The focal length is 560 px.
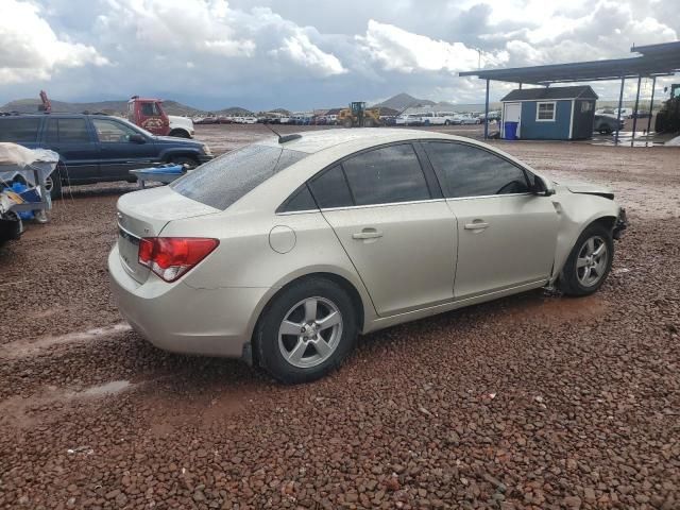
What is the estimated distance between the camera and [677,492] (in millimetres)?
2541

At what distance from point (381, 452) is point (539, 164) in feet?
57.2

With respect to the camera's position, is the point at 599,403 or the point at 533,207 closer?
the point at 599,403

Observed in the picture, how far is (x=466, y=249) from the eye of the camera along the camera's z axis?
4039 millimetres

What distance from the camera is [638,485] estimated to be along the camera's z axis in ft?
8.50

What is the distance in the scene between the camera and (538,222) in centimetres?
444

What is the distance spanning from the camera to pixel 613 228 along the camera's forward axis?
5133mm

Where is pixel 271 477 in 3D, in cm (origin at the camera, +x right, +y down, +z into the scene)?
(-33, 107, 266)

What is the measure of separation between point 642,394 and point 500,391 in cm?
84

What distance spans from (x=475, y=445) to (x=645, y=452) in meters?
0.85

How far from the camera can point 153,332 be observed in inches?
126

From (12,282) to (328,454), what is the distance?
14.9ft

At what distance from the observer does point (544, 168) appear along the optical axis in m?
17.2

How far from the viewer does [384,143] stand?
12.7 feet

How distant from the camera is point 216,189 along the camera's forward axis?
3.68m

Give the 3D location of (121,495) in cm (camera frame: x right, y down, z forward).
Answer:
(-100, 110, 255)

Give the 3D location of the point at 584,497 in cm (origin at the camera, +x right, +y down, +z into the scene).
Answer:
(111, 110, 251)

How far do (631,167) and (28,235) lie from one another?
56.2 feet

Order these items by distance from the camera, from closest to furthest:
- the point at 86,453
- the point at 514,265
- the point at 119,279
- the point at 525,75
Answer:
the point at 86,453 → the point at 119,279 → the point at 514,265 → the point at 525,75

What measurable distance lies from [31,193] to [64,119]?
4190 millimetres

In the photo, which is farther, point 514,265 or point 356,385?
point 514,265

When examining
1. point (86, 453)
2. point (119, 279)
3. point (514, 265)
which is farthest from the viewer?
point (514, 265)
